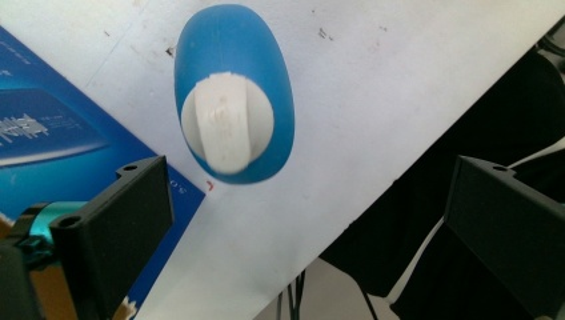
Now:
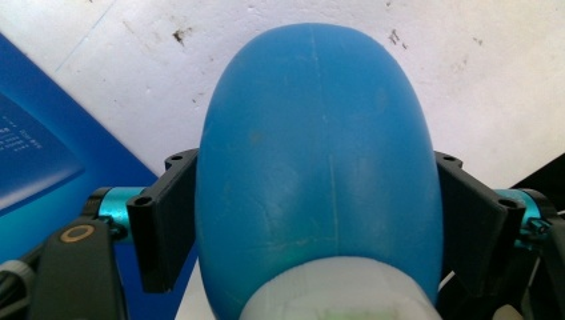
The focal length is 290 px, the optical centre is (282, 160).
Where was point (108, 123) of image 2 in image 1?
[124, 121]
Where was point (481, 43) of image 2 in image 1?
[386, 29]
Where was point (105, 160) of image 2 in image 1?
[124, 143]
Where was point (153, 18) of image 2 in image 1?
[151, 41]
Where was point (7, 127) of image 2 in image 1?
[61, 115]
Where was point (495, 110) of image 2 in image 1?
[409, 77]
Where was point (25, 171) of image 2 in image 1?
[75, 140]
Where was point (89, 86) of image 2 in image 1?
[109, 94]
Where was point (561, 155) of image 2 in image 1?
[471, 106]
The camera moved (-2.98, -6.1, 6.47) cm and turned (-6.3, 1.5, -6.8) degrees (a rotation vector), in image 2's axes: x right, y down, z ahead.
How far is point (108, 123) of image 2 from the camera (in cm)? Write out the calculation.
Same point in image 1: (124, 121)
Lens distortion: small
Corrected for the turn = (124, 121) rotated by (6.3, -1.5, 6.8) degrees = (118, 67)
Shift in y = 67 - 123 = -56 px
Pixels from centre = 67 - 160 = -93 px
Depth = (focal length × move down - pixels from centre × move ahead) / shift = (290 × (-6.1) - (-93) × 6.47) / (-56) = (-1769 - (-601.71)) / (-56) = -1167.29 / (-56) = 20.8 cm
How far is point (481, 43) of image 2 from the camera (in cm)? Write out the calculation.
Same point in image 1: (386, 29)
Lens distortion: small
Corrected for the turn = (386, 29) rotated by (6.3, -1.5, 6.8) degrees = (400, 4)
Shift in x = 400 - 481 = -81 px
Pixels from centre = 400 - 282 = 118 px
Depth = (focal length × move right - pixels from centre × move ahead) / shift = (290 × (-2.98) - 118 × 6.47) / (-81) = (-864.2 - 763.46) / (-81) = -1627.66 / (-81) = 20.1 cm
